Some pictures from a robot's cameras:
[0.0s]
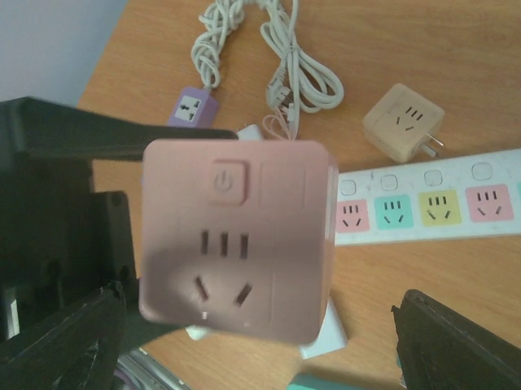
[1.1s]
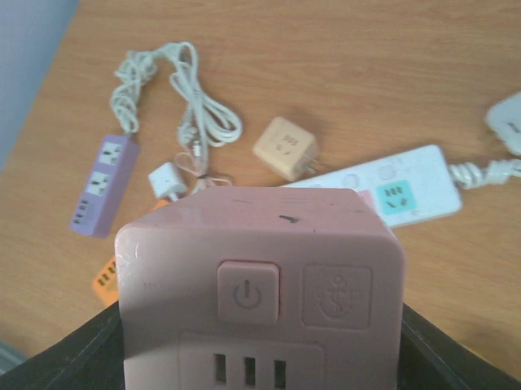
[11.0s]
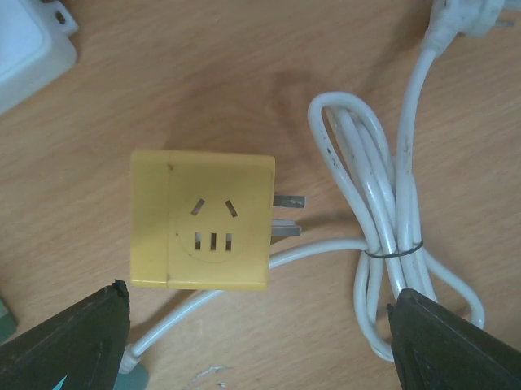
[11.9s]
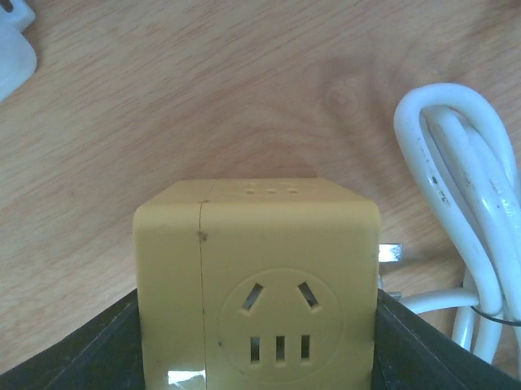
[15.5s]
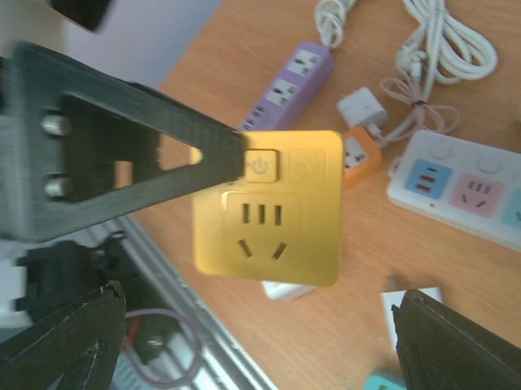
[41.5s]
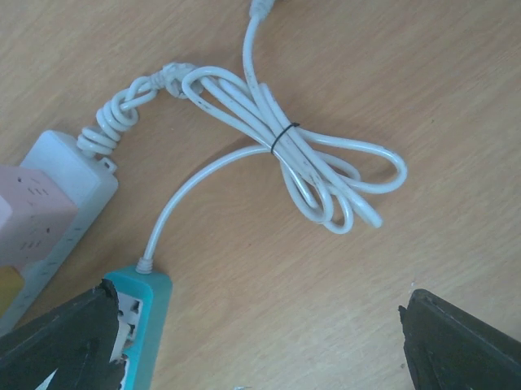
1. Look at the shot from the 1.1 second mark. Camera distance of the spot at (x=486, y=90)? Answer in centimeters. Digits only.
37.8
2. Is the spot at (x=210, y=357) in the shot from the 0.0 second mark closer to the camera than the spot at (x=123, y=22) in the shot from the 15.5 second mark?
Yes.
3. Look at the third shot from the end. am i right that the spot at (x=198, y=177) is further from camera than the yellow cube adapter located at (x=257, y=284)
Yes.
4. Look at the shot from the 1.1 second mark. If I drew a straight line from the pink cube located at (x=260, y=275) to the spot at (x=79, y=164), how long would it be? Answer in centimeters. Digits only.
57.5
